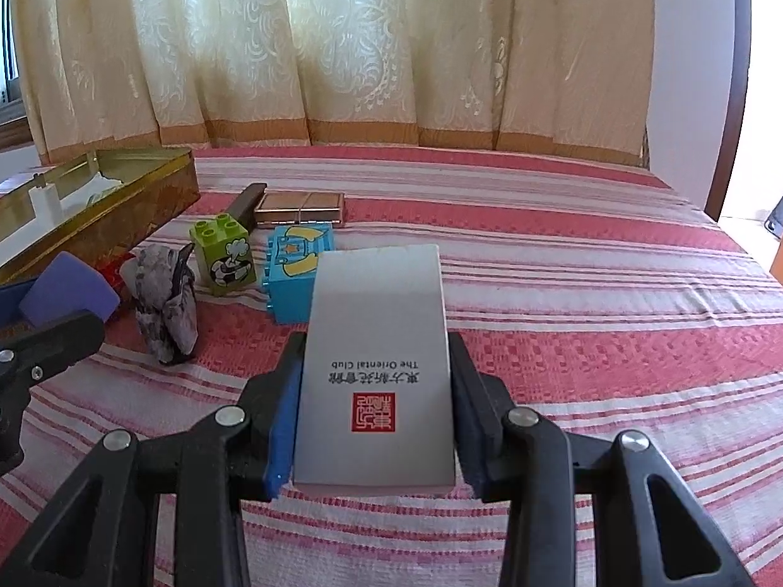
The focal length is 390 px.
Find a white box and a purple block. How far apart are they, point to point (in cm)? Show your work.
White box: at (378, 364), depth ≈ 10.0 cm
Purple block: at (69, 291), depth ≈ 12.0 cm
Offset in the image plane ≈ 12.5 cm
Depth offset = 12.0 - 10.0 = 2.0 cm
Straight-line distance = √(offset in the image plane² + depth offset²) = √(12.5² + 2.0²) = 12.7 cm
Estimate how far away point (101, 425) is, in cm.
13.8
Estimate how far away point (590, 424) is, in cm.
14.7
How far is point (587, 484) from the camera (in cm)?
6.2
